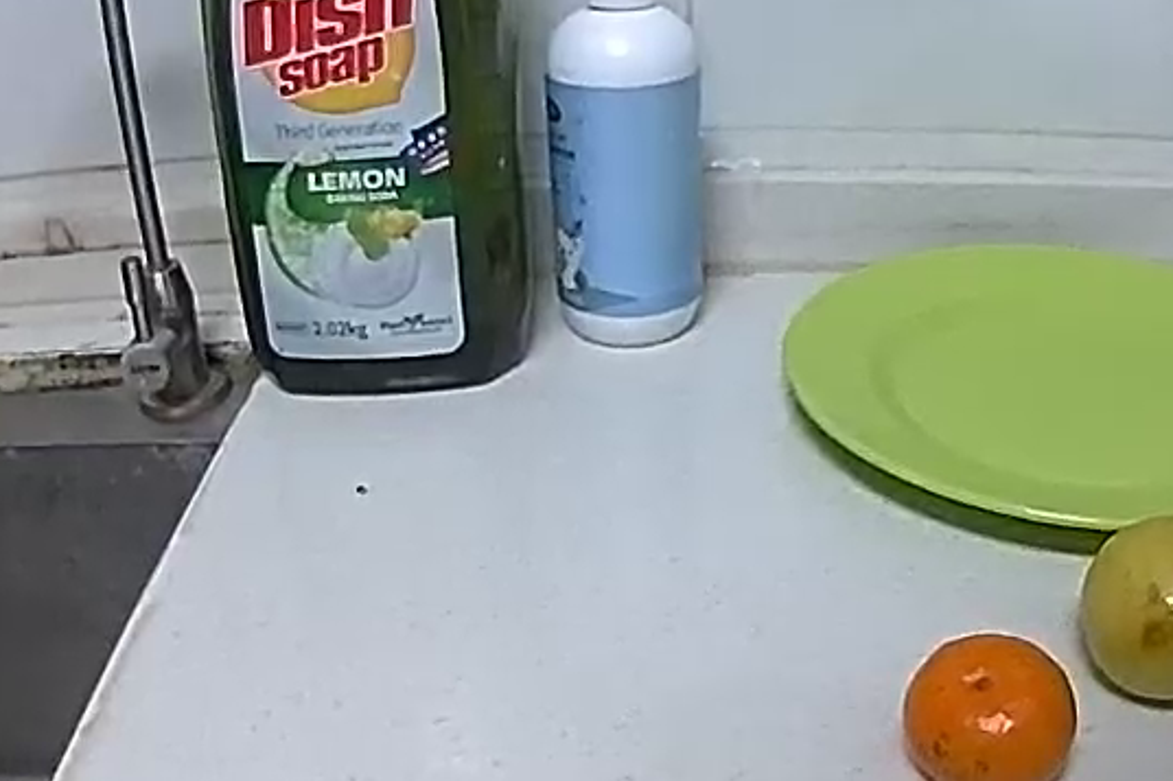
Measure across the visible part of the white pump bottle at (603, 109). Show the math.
True size: about 5.9 cm
Opposite edges: (546, 111), (702, 106)
Apparent size = sqrt((702 - 546)^2 + (111 - 106)^2) = 156 px
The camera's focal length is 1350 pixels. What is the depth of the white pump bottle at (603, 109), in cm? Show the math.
Distance = focal length * true size / apparent size = 1350 * 5.9 / 156 = 51.1 cm
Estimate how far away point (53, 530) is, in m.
0.525
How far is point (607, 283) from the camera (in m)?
0.522
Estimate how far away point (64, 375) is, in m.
0.548
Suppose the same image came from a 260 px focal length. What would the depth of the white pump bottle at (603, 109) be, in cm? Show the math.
Distance = focal length * true size / apparent size = 260 * 5.9 / 156 = 9.8 cm
